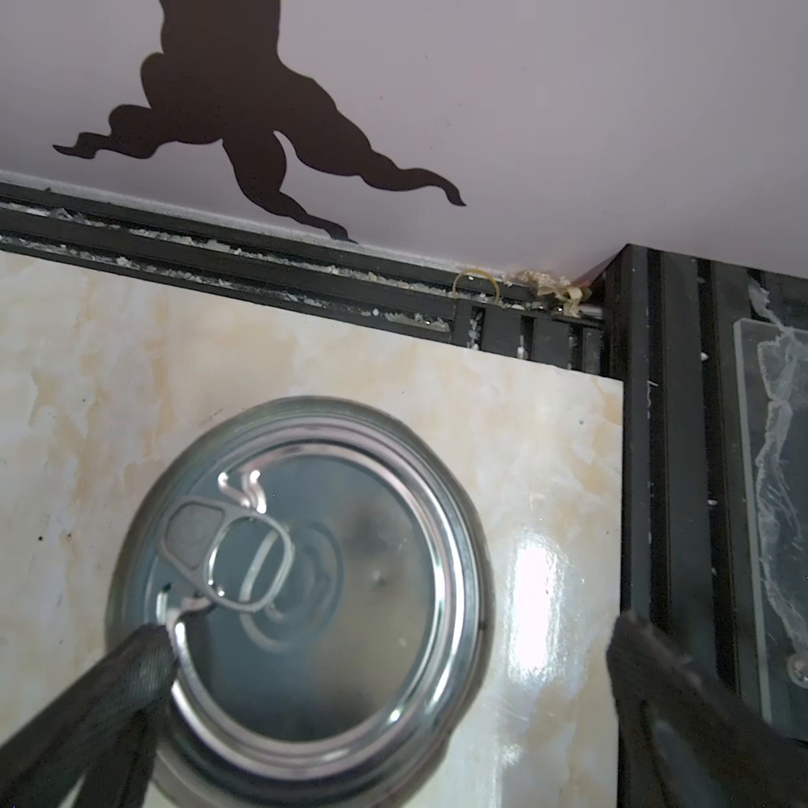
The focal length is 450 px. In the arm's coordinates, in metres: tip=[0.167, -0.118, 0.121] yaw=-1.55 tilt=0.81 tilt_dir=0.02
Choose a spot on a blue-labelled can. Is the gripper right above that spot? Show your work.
Blue-labelled can: pixel (300, 595)
Where the gripper would land: (383, 635)
Error right in the image ≈ -0.020 m
Error up in the image ≈ 0.008 m
Image right, in the arm's axes = (cos(yaw), sin(yaw)) = (cos(-1.55), sin(-1.55)) = (0.021, -1.000)
Image up, in the arm's axes = (-sin(yaw), cos(yaw)) = (1.000, 0.021)
Move = error right · image right + error up · image up = -0.020 · (0.021, -1.000) + 0.008 · (1.000, 0.021) = (0.008, 0.020) m
Goal = tip + move = (0.167, -0.118) + (0.008, 0.020) = (0.175, -0.098) m
Length of the move = √(0.008² + 0.020²) = 0.022 m
Lined up (within 0.02 m)? 0.022 ≥ 0.02, so no
